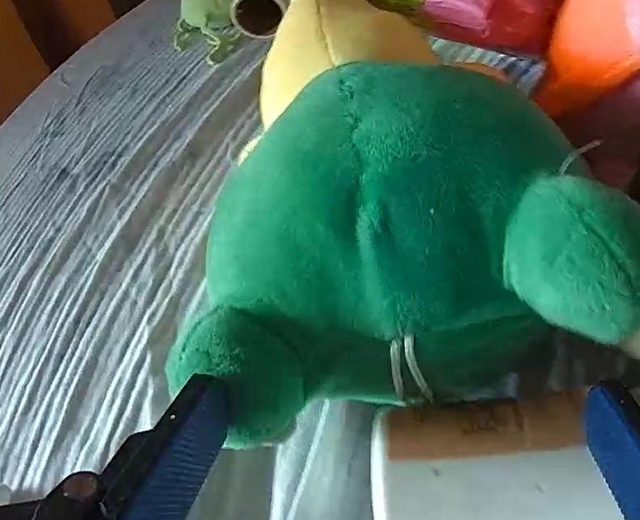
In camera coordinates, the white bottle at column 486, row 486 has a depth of 0.113 m.
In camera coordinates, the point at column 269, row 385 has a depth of 0.126 m.
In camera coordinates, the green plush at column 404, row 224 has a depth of 0.116 m.
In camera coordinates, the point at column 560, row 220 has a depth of 0.098 m.
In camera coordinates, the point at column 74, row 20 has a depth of 0.546 m.
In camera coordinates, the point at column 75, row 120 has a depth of 0.382 m.
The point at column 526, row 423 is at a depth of 0.122 m.
